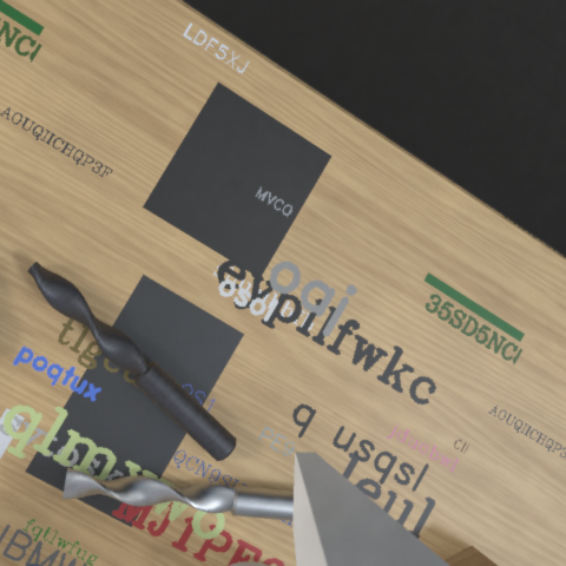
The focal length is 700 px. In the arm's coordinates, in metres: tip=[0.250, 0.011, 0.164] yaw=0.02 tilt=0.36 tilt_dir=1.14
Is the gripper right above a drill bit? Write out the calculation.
Drill bit: at (137, 364)
Where the gripper would land: (85, 372)
Gap right in the picture ~ 0.021 m
Gap up in the picture ~ 0.004 m
Picture right, in the arm's axes = (cos(yaw), sin(yaw)) = (cos(0.02), sin(0.02)) = (1.000, 0.020)
Picture up, in the arm's axes = (-sin(yaw), cos(yaw)) = (-0.020, 1.000)
Move = gap right * picture right + gap up * picture up = 0.021 * (1.000, 0.020) + 0.004 * (-0.020, 1.000) = (0.021, 0.004) m
Goal = tip + move = (0.250, 0.011) + (0.021, 0.004) = (0.271, 0.015) m
Distance to move = sqrt(0.021**2 + 0.004**2) = 0.021 m
Lined up (within 0.02 m)? 0.021 >= 0.02, so no
